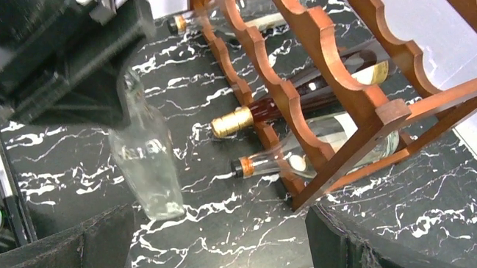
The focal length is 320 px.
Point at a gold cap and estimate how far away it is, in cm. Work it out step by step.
Location: (236, 120)
Opposite edges: (212, 130), (251, 113)
Apparent size = sqrt((251 - 212)**2 + (130 - 113)**2) = 43 px
Real size ~ 6.7 cm
Distance from the camera = focal length * real size / apparent size = 320 * 6.7 / 43 = 49.9 cm
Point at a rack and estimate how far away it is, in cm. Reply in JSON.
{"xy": [381, 115], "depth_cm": 25.0}
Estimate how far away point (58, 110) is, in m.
0.19
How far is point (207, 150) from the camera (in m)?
0.52
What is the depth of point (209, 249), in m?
0.46
